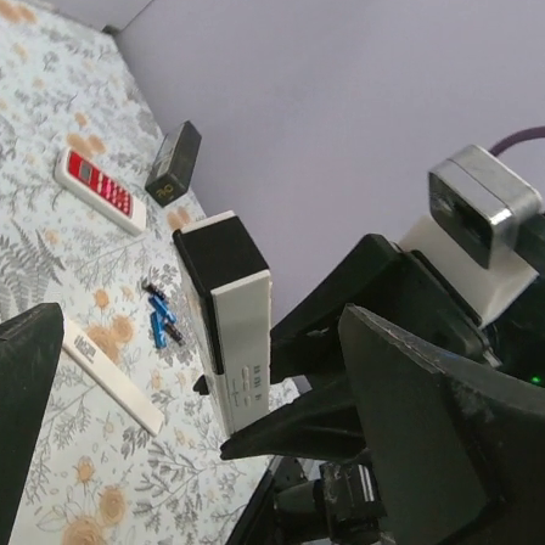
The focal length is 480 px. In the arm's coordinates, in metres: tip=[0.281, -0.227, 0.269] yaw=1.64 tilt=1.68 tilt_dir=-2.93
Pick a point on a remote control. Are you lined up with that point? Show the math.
Remote control: pixel (237, 327)
Where the gripper would land if lowered straight down: (201, 316)
Error right in the image ≈ 0.012 m
Error up in the image ≈ 0.001 m
Image right, in the arm's axes = (cos(yaw), sin(yaw)) = (cos(1.64), sin(1.64)) = (-0.069, 0.998)
Image up, in the arm's axes = (-sin(yaw), cos(yaw)) = (-0.998, -0.069)
Move = error right * image right + error up * image up = 0.012 * (-0.069, 0.998) + 0.001 * (-0.998, -0.069) = (-0.002, 0.012) m
Goal = tip + move = (0.281, -0.227) + (-0.002, 0.012) = (0.279, -0.215) m
Distance to move = sqrt((-0.002)^2 + 0.012^2) = 0.012 m
Lined up (within 0.02 m)? 0.012 < 0.02, so yes
